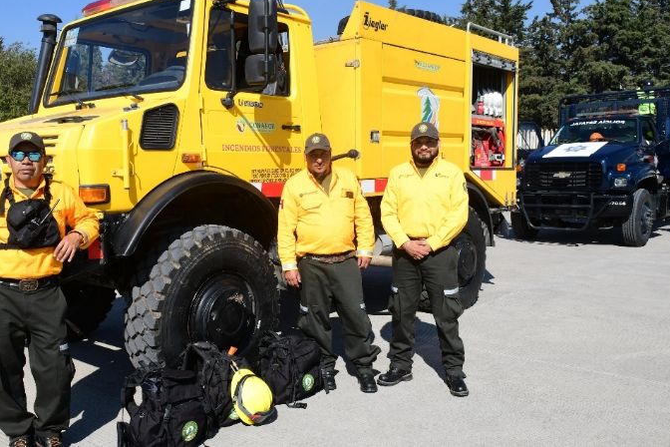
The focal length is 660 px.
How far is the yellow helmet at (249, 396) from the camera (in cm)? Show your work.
Endpoints: (247, 368), (247, 425)
Actual size ≈ 33.6 cm
Size in pixels = 425 − 368 = 57 px
Distance from the camera = focal length × actual size ÷ size in pixels = 660 × 33.6 ÷ 57 = 389.1 cm
